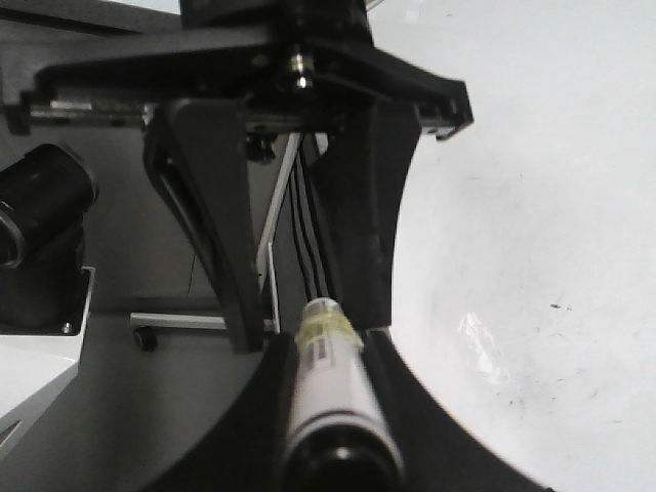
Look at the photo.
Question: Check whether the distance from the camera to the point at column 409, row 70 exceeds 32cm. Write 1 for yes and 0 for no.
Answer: 0

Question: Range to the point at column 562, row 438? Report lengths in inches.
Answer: roughly 12.5in

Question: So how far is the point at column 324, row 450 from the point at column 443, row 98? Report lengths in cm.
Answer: roughly 14.0cm

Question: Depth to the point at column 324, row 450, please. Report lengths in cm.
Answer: roughly 7.0cm

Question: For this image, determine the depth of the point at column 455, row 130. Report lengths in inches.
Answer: roughly 7.5in

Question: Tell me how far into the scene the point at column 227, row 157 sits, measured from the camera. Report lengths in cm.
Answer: roughly 13.9cm

